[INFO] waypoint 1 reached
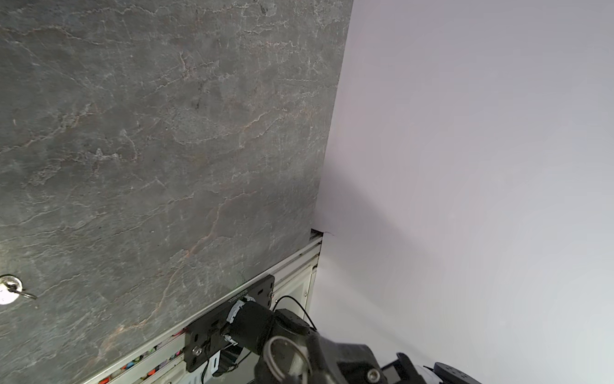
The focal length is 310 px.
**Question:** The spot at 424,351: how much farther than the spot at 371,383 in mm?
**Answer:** 522 mm

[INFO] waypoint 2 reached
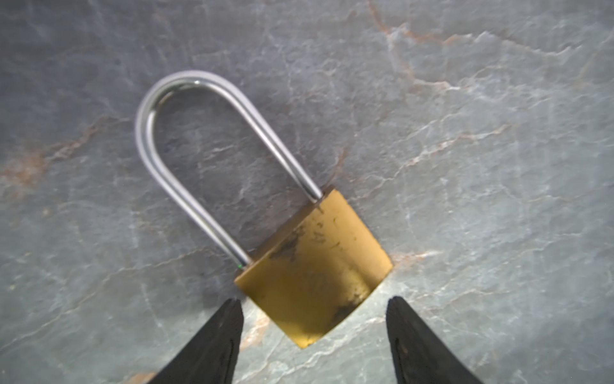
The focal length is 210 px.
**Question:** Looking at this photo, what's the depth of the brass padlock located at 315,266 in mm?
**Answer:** 89 mm

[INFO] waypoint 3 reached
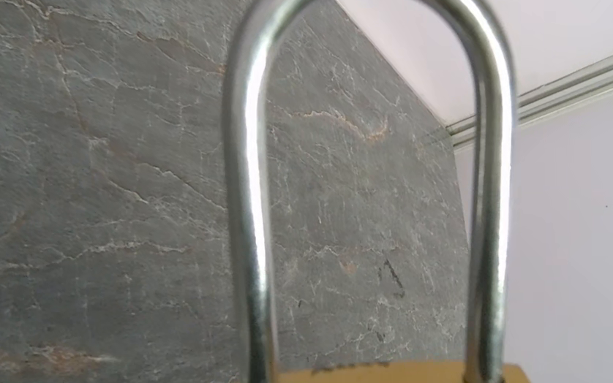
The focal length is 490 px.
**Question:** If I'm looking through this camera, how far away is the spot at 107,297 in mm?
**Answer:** 254 mm

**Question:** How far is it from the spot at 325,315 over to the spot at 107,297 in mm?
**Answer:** 176 mm

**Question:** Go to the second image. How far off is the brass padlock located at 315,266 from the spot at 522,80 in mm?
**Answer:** 133 mm

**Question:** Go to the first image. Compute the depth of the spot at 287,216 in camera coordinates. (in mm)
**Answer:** 563 mm

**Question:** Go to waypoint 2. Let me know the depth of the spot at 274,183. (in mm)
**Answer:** 98 mm

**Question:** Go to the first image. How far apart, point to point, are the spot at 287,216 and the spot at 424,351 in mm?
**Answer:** 426 mm

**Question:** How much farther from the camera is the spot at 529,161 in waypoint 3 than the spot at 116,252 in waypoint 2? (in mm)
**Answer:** 640 mm

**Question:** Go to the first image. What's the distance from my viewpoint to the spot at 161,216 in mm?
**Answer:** 313 mm

